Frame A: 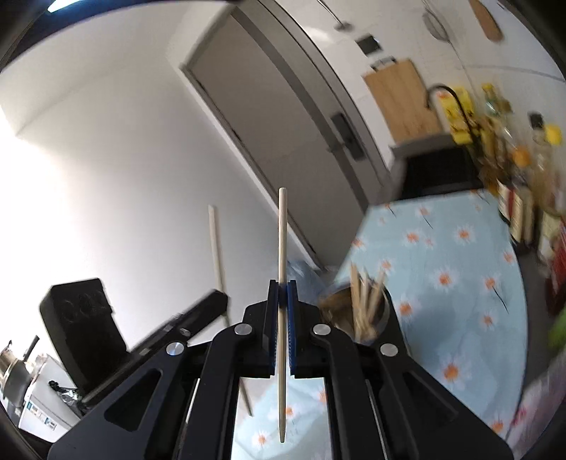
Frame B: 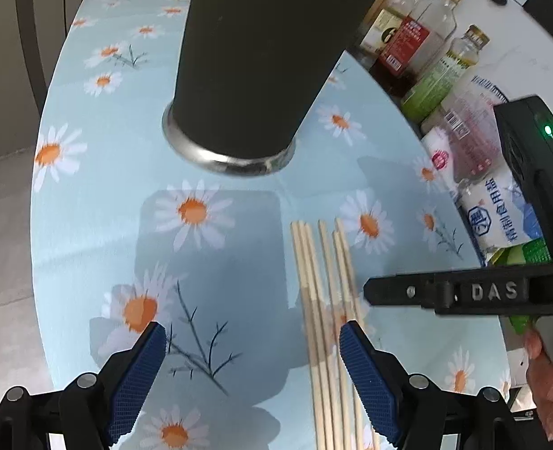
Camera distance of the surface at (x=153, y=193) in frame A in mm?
approx. 1166 mm
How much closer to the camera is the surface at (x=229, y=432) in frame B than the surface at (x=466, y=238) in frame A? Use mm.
224 mm
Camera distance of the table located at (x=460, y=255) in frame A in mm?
approx. 333 mm
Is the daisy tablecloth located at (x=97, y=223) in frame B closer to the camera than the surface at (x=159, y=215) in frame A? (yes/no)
yes
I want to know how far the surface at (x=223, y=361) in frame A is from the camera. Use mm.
approx. 60 mm
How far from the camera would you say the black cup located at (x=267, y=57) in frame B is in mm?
approx. 133 mm
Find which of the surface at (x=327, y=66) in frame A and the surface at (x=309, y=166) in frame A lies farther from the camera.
the surface at (x=309, y=166) in frame A
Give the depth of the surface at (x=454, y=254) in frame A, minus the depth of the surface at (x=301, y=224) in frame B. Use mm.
138 mm
